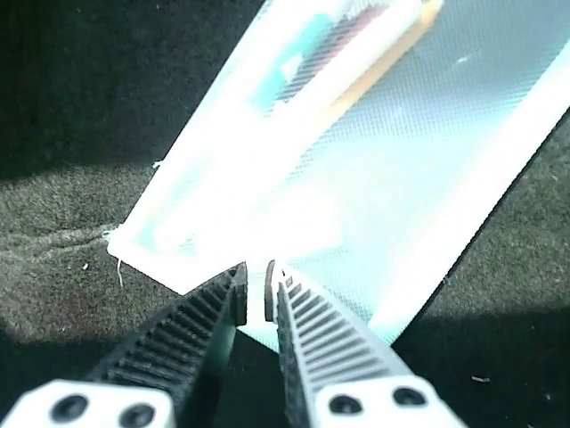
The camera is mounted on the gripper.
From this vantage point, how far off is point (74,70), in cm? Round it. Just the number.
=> 17
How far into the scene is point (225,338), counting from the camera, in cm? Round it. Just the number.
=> 11
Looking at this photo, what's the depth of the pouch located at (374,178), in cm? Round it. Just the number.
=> 15
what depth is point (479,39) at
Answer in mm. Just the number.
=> 147
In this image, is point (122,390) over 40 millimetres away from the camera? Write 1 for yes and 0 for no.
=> 1
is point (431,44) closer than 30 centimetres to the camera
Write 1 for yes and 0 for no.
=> 1
